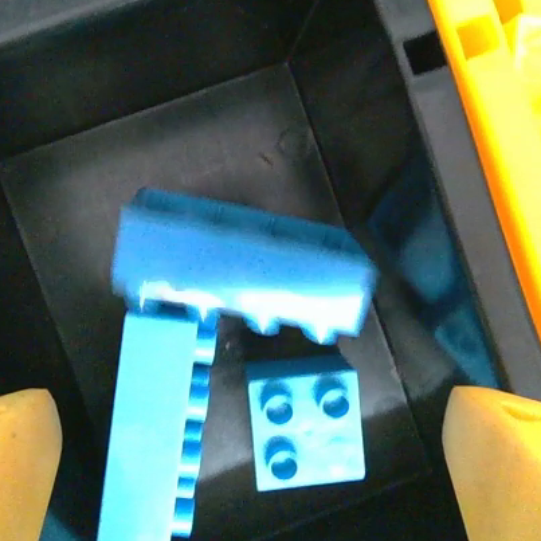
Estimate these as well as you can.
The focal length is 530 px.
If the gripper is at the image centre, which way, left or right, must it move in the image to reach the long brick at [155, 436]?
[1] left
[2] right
[1] left
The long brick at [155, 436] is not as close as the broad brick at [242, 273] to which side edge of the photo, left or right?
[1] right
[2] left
[1] right
